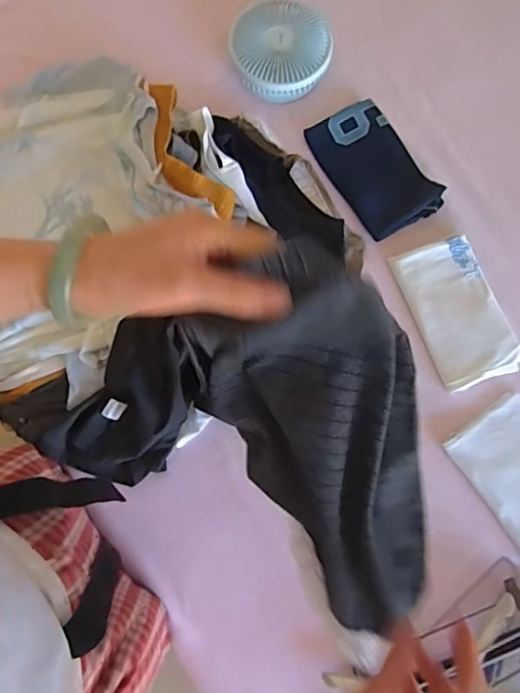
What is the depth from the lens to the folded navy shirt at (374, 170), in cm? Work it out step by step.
Edges: (336, 112), (415, 221)
True size across the view ≈ 23.7 cm
Apparent size = sqrt((415 - 336)^2 + (221 - 112)^2) = 135 px
Focal length ≈ 530 px
Distance from the camera = focal length * true size / apparent size = 530 * 23.7 / 135 = 93.0 cm
